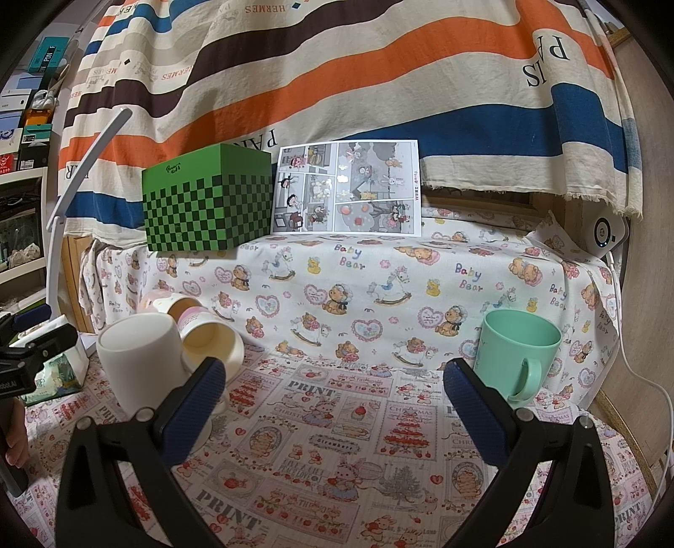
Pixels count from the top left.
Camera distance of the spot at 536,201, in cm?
33
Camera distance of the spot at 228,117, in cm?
34
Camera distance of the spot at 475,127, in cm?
24
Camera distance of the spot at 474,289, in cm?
25
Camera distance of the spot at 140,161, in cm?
34
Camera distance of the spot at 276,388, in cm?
26
